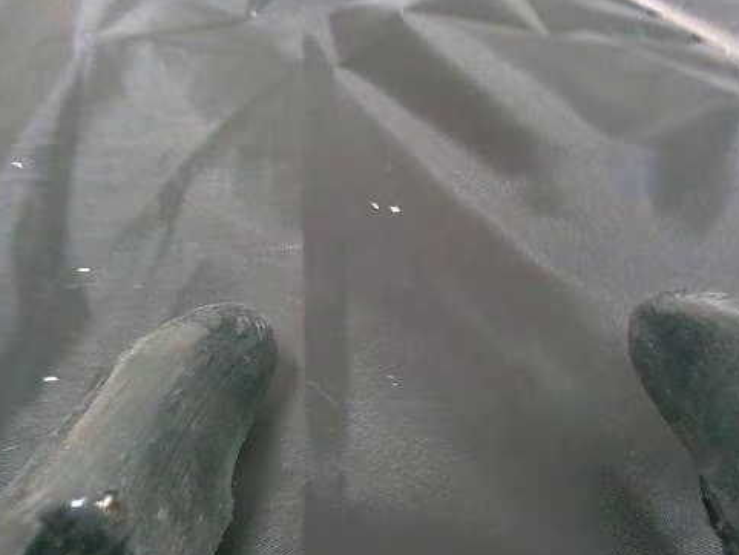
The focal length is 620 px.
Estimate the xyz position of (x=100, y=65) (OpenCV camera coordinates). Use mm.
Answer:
(-88, -69, 205)

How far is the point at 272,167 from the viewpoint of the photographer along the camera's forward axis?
0.170m

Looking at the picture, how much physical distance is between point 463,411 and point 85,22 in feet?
0.688

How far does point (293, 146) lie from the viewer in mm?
178

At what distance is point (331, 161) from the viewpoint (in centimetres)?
17.2

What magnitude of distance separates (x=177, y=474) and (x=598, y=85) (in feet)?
0.581

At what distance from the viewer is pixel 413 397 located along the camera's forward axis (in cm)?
11.6

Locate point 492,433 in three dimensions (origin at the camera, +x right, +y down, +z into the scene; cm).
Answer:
(2.2, 2.8, 10.9)

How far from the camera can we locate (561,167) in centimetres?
16.4

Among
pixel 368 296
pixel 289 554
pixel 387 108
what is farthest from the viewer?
pixel 387 108

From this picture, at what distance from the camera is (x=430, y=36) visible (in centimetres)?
21.8

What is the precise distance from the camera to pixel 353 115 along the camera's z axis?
0.619ft

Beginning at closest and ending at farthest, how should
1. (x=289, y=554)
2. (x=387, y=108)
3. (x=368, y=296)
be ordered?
(x=289, y=554) < (x=368, y=296) < (x=387, y=108)

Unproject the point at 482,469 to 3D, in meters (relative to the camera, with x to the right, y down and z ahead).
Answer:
(0.019, 0.033, 0.105)

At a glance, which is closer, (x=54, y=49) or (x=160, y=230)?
(x=160, y=230)

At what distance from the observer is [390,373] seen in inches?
4.72

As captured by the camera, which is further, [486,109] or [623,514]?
[486,109]

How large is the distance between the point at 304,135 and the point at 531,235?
7.5 centimetres

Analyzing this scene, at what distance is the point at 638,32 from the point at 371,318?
17.9 cm

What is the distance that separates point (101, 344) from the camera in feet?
0.407

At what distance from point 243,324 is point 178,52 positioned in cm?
15.8

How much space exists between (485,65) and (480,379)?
0.404 feet

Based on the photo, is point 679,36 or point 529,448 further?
point 679,36
